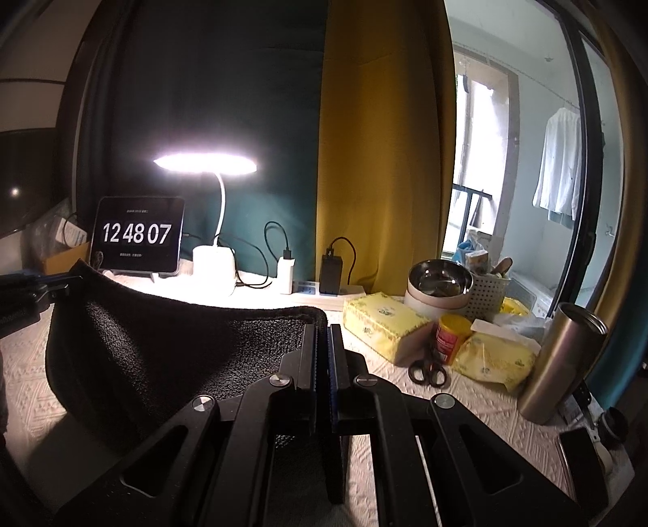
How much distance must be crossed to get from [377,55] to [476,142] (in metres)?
2.296

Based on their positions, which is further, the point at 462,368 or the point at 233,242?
the point at 233,242

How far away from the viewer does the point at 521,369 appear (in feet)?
0.754

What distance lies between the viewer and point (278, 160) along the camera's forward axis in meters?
0.454

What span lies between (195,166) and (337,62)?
34.5cm

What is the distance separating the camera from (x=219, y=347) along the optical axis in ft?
0.484

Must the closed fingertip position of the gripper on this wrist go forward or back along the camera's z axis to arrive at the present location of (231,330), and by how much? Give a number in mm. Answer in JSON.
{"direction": "forward", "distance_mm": 25}

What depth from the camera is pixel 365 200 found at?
18.45 inches

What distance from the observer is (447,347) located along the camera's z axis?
0.325 m

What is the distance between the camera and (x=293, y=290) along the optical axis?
0.477m

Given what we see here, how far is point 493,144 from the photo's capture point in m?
1.701

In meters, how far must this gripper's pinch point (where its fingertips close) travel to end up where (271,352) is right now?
0.037

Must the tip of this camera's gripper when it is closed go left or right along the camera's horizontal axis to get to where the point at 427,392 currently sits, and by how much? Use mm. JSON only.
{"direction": "right", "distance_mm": 139}

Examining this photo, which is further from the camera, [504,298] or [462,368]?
[504,298]

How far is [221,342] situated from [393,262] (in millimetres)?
402

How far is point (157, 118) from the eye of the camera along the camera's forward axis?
1.427 feet

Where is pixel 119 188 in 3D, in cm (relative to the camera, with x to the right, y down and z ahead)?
(-54.1, -20.6, 48.7)

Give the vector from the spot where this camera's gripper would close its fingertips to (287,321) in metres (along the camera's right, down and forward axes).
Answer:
(-0.022, -0.001, 0.025)

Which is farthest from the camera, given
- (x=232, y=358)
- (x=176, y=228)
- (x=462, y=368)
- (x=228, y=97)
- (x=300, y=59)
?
(x=176, y=228)

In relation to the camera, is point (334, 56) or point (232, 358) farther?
point (334, 56)

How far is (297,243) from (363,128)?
0.883ft

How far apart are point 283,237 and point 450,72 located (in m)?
0.486

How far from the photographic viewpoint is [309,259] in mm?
545

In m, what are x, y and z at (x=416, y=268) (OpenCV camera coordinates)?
(0.178, 0.007, 0.440)

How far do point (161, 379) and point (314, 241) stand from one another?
1.429 feet

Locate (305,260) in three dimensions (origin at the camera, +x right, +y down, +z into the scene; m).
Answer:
(-0.032, -0.010, 0.543)

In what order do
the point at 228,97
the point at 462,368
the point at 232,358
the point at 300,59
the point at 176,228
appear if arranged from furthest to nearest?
1. the point at 176,228
2. the point at 228,97
3. the point at 300,59
4. the point at 462,368
5. the point at 232,358
